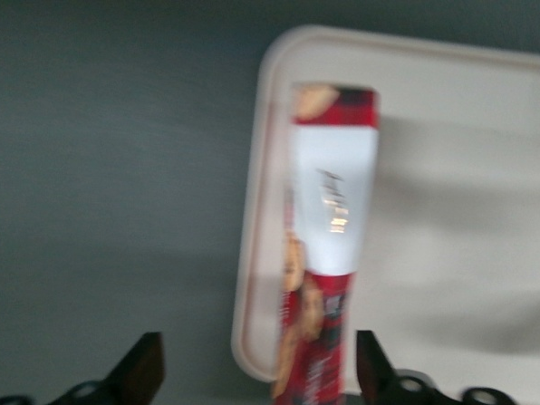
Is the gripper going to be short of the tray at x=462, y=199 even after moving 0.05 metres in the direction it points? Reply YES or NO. YES.
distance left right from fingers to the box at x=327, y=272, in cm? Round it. Best guess: 3 centimetres right.
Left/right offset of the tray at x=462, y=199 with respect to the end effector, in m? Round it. About 0.15 metres right, I think.
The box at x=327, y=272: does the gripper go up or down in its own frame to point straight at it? Shift up.
